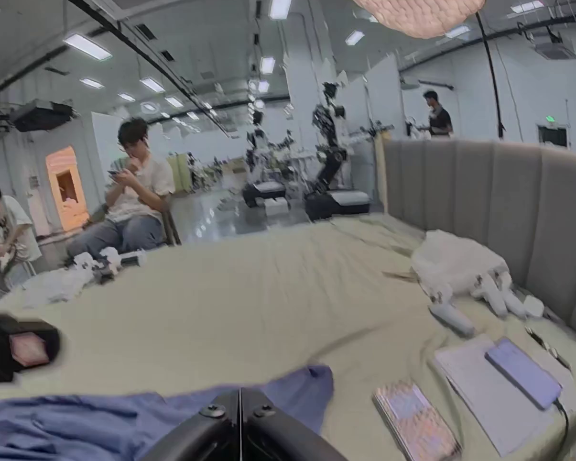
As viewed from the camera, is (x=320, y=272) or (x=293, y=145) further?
(x=293, y=145)

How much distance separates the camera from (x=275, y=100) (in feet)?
23.826

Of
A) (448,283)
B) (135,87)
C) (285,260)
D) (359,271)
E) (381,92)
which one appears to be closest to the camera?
(448,283)

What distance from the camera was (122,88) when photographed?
609.2 cm

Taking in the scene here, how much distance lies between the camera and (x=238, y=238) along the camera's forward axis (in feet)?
3.822

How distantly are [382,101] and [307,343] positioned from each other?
3.175 m

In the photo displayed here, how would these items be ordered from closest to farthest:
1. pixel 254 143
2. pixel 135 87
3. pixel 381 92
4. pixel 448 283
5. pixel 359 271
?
1. pixel 448 283
2. pixel 359 271
3. pixel 381 92
4. pixel 254 143
5. pixel 135 87

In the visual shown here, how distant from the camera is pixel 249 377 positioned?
39.3 cm

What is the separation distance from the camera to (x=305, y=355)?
17.35 inches

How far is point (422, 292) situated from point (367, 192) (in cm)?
359.4

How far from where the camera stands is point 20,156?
4744mm

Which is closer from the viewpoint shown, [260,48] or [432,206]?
[432,206]

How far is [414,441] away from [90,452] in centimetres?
44.5

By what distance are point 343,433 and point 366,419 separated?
4.0 cm

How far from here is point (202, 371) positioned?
40.7cm

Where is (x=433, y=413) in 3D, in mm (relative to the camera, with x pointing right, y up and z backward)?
(216, -240, -288)

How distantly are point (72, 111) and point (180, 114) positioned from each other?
10.154ft

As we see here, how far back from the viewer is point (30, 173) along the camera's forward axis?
5.037m

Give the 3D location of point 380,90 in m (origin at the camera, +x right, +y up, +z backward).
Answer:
(1.122, 1.664, -2.898)

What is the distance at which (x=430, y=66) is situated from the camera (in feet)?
24.081

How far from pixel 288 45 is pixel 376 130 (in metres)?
4.431

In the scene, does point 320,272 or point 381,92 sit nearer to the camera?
point 320,272

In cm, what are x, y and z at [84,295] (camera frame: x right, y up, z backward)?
(-70.2, -20.5, -74.2)
